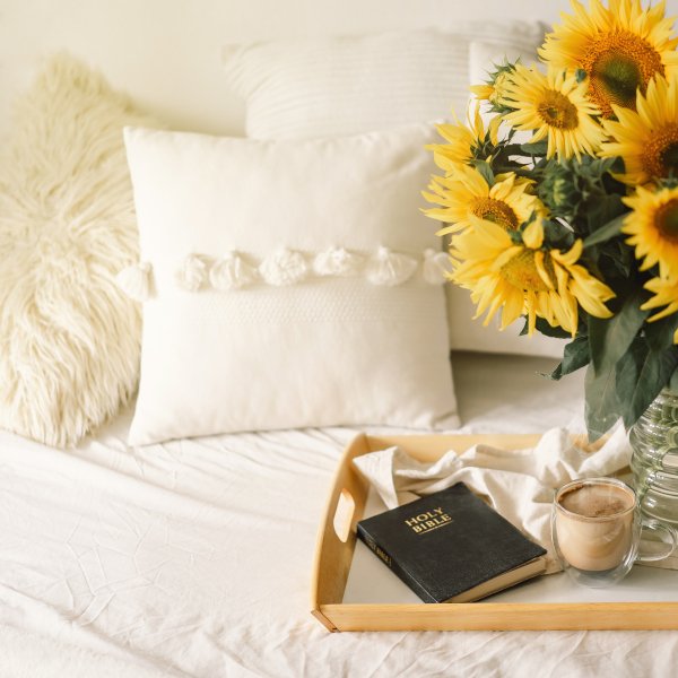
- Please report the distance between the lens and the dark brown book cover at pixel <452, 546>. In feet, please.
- approximately 4.3 feet
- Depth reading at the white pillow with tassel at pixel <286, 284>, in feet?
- approximately 5.1 feet
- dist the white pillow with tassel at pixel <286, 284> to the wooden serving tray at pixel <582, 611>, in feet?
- approximately 1.7 feet
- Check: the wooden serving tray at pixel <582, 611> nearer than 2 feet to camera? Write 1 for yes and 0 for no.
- 0
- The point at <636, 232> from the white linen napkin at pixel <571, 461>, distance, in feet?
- approximately 1.2 feet
